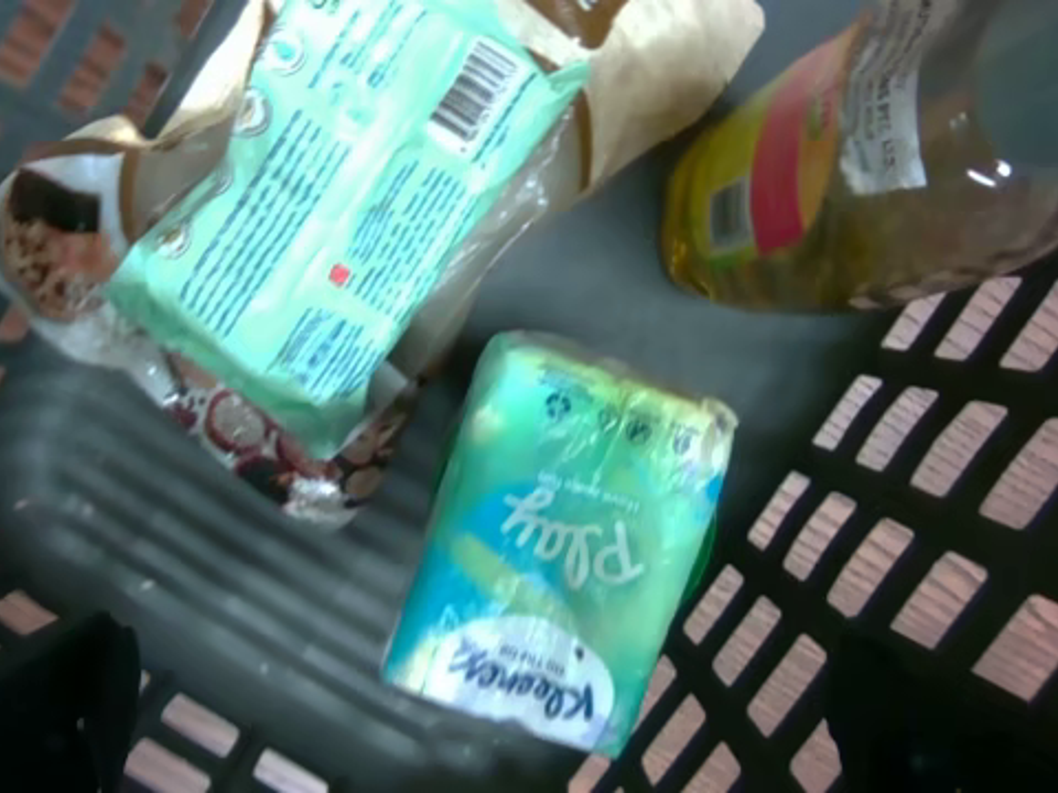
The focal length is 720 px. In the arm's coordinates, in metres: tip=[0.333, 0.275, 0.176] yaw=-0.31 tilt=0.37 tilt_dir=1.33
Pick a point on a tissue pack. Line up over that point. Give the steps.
Tissue pack: pixel (563, 540)
Spot straight below the gripper: (465, 573)
Error right in the picture ~ 0.017 m
Error up in the picture ~ 0.006 m
Picture right, in the arm's axes = (cos(yaw), sin(yaw)) = (cos(-0.31), sin(-0.31)) = (0.952, -0.305)
Picture up, in the arm's axes = (-sin(yaw), cos(yaw)) = (0.305, 0.952)
Move = error right * picture right + error up * picture up = 0.017 * (0.952, -0.305) + 0.006 * (0.305, 0.952) = (0.018, 0.001) m
Goal = tip + move = (0.333, 0.275) + (0.018, 0.001) = (0.351, 0.276) m
Distance to move = sqrt(0.018**2 + 0.001**2) = 0.018 m
Already lined up (within 0.02 m)? 0.018 < 0.02, so yes
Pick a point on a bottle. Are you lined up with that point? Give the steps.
Bottle: pixel (836, 164)
Spot straight below the gripper: (465, 573)
Error right in the picture ~ 0.066 m
Error up in the picture ~ 0.074 m
Picture right, in the arm's axes = (cos(yaw), sin(yaw)) = (cos(-0.31), sin(-0.31)) = (0.952, -0.305)
Picture up, in the arm's axes = (-sin(yaw), cos(yaw)) = (0.305, 0.952)
Move = error right * picture right + error up * picture up = 0.066 * (0.952, -0.305) + 0.074 * (0.305, 0.952) = (0.085, 0.050) m
Goal = tip + move = (0.333, 0.275) + (0.085, 0.050) = (0.418, 0.325) m
Distance to move = sqrt(0.085**2 + 0.050**2) = 0.099 m
Lined up (within 0.02 m)? 0.099 >= 0.02, so no
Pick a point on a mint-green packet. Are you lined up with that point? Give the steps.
Mint-green packet: pixel (353, 210)
Spot straight below the gripper: (465, 573)
Error right in the picture ~ -0.031 m
Error up in the picture ~ 0.075 m
Picture right, in the arm's axes = (cos(yaw), sin(yaw)) = (cos(-0.31), sin(-0.31)) = (0.952, -0.305)
Picture up, in the arm's axes = (-sin(yaw), cos(yaw)) = (0.305, 0.952)
Move = error right * picture right + error up * picture up = -0.031 * (0.952, -0.305) + 0.075 * (0.305, 0.952) = (-0.007, 0.081) m
Goal = tip + move = (0.333, 0.275) + (-0.007, 0.081) = (0.326, 0.356) m
Distance to move = sqrt((-0.007)**2 + 0.081**2) = 0.081 m
Lined up (within 0.02 m)? 0.081 >= 0.02, so no
